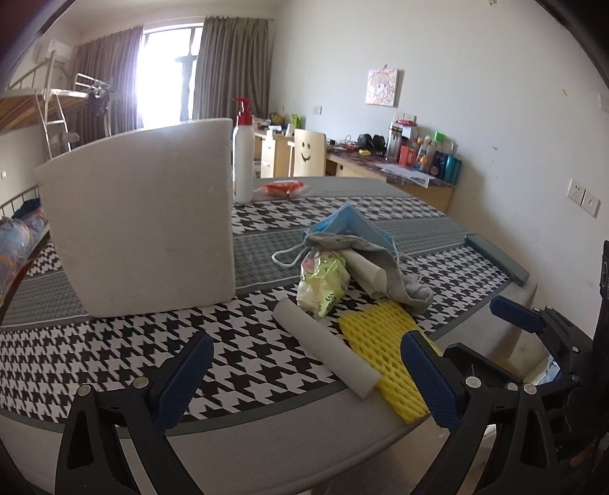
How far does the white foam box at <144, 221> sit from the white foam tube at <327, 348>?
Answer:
About 0.164 metres, straight-line.
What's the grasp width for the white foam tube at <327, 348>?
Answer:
Approximately 0.022 metres.
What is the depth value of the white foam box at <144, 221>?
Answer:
0.138 metres.
